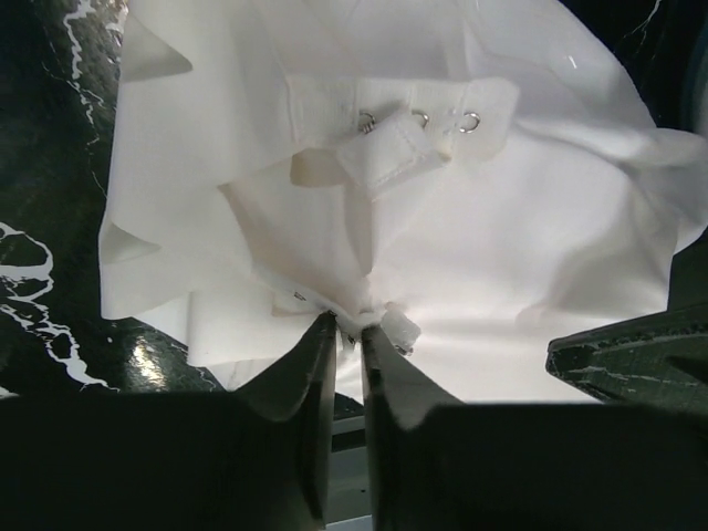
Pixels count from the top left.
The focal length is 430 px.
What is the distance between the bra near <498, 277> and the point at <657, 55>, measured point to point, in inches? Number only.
3.3
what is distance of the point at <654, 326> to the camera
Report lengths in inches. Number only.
4.3
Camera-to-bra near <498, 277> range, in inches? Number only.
5.2
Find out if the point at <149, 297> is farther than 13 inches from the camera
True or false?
False.
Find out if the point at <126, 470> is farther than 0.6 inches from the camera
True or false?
True.
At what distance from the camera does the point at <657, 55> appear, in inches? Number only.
5.1
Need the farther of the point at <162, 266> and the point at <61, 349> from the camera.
point at <61, 349>
